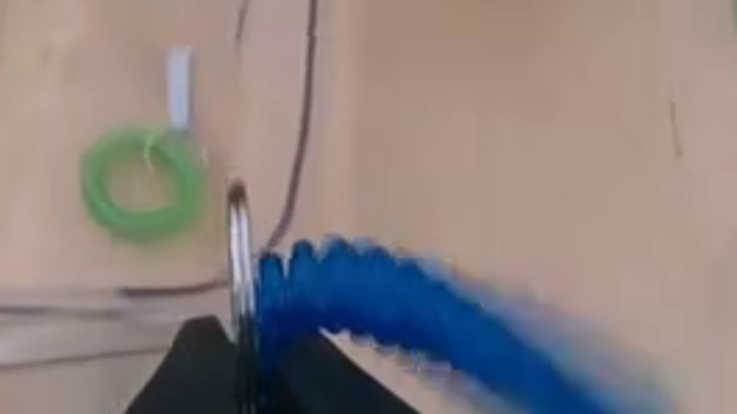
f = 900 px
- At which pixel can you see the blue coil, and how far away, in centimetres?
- (479, 370), 10.5 centimeters
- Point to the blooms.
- no blooms in view
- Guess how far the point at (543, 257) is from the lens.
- 34.2 centimeters
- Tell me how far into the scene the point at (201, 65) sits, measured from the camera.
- 38.1 centimeters
